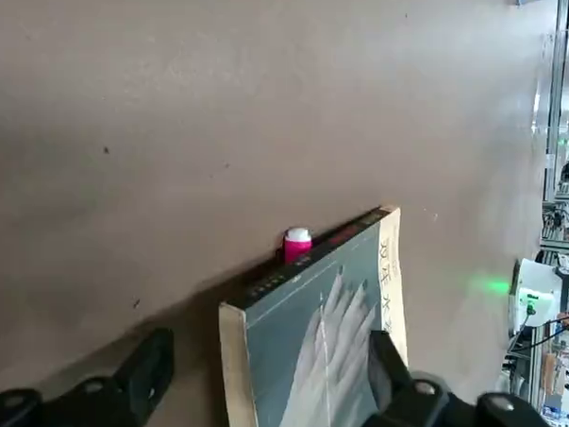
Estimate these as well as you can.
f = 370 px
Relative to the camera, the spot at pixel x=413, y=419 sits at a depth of 81 millimetres.
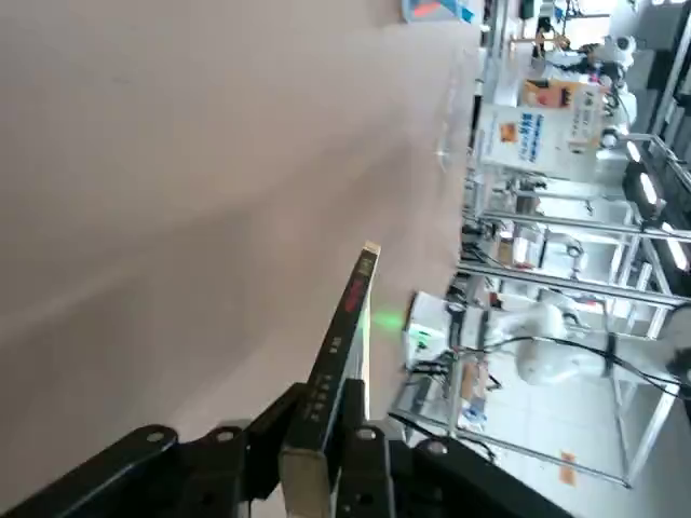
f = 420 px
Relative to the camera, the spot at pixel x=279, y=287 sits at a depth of 510 millimetres.
